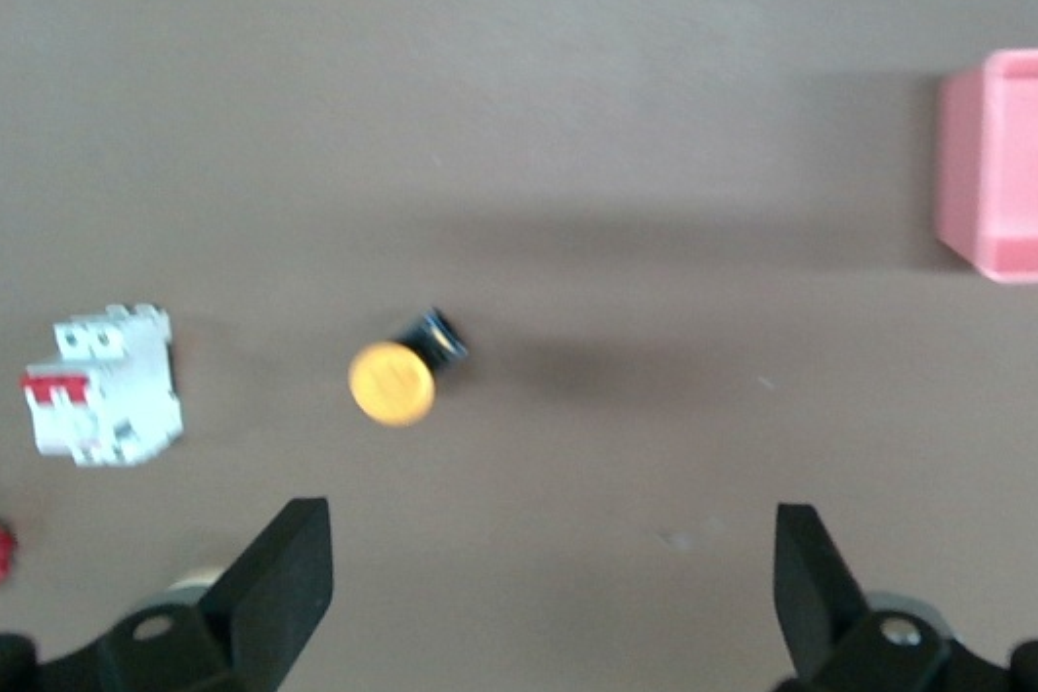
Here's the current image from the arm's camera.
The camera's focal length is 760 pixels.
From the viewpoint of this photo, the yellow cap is 36 cm away.
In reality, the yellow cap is 4 cm wide.
